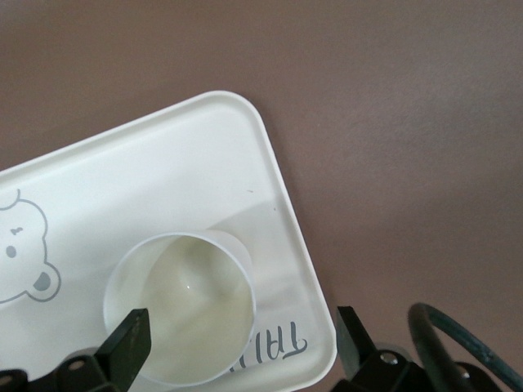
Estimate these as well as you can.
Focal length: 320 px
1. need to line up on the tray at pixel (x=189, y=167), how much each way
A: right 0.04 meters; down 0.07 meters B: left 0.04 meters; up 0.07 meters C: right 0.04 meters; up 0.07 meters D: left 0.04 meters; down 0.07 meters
B
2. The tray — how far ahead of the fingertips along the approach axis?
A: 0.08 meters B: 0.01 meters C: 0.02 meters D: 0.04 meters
A
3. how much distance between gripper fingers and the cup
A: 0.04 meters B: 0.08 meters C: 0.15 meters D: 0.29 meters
B
